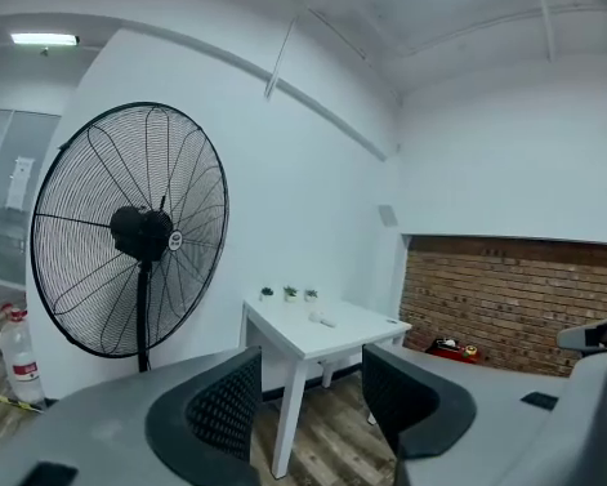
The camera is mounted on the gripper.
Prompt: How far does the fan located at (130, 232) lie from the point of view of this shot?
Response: The camera is 48 cm from the fan located at (130, 232).

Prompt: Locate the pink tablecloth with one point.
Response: I don't see the pink tablecloth anywhere in the frame.

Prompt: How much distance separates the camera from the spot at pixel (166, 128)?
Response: 49 cm from the camera.

